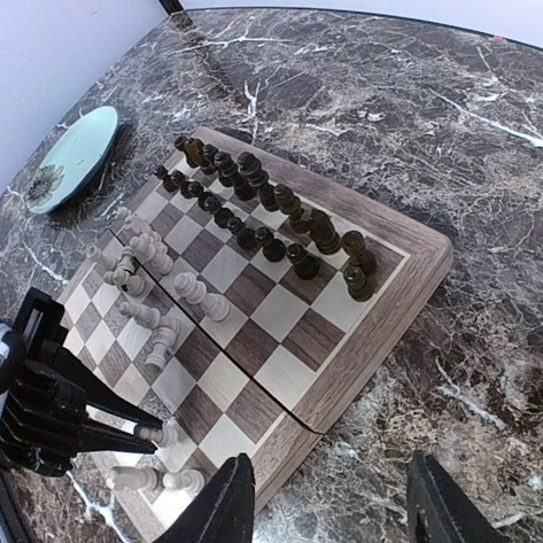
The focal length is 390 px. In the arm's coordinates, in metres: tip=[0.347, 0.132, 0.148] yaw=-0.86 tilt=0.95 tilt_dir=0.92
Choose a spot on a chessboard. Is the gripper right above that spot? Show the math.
Chessboard: at (256, 381)
Going straight down, the gripper lands at: (395, 467)
Gap right in the image ~ -0.081 m
Gap up in the image ~ 0.054 m
Image right, in the arm's axes = (cos(yaw), sin(yaw)) = (cos(-0.86), sin(-0.86)) = (0.652, -0.758)
Image up, in the arm's axes = (-sin(yaw), cos(yaw)) = (0.758, 0.652)
Move = gap right * image right + gap up * image up = -0.081 * (0.652, -0.758) + 0.054 * (0.758, 0.652) = (-0.012, 0.097) m
New position = tip + move = (0.347, 0.132) + (-0.012, 0.097) = (0.335, 0.229) m
Distance to move = sqrt((-0.012)**2 + 0.097**2) = 0.098 m
Lined up (within 0.02 m)? 0.098 >= 0.02, so no
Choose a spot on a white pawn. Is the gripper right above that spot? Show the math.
White pawn: at (216, 307)
Going straight down, the gripper lands at: (395, 467)
Gap right in the image ~ -0.114 m
Gap up in the image ~ 0.106 m
Image right, in the arm's axes = (cos(yaw), sin(yaw)) = (cos(-0.86), sin(-0.86)) = (0.652, -0.758)
Image up, in the arm's axes = (-sin(yaw), cos(yaw)) = (0.758, 0.652)
Move = gap right * image right + gap up * image up = -0.114 * (0.652, -0.758) + 0.106 * (0.758, 0.652) = (0.006, 0.156) m
New position = tip + move = (0.347, 0.132) + (0.006, 0.156) = (0.353, 0.288) m
Distance to move = sqrt(0.006**2 + 0.156**2) = 0.156 m
Lined up (within 0.02 m)? 0.156 >= 0.02, so no
